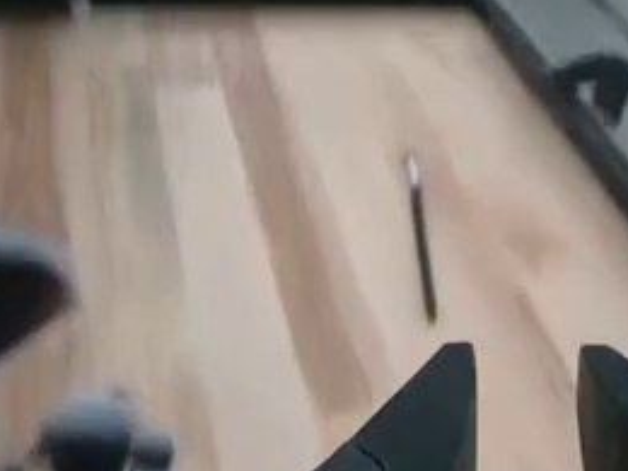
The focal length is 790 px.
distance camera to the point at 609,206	19.0 in
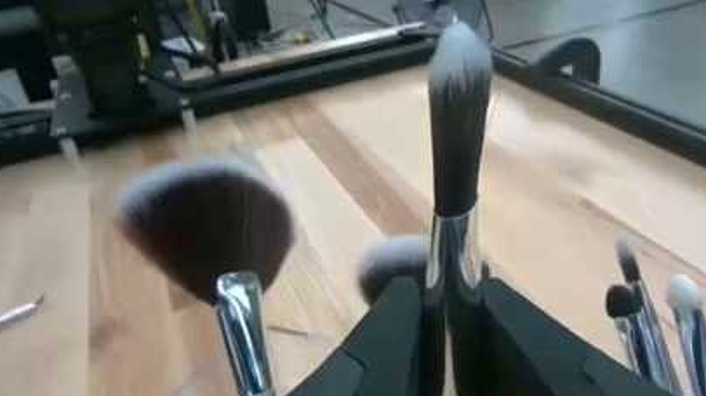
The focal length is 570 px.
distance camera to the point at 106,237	15.6 in
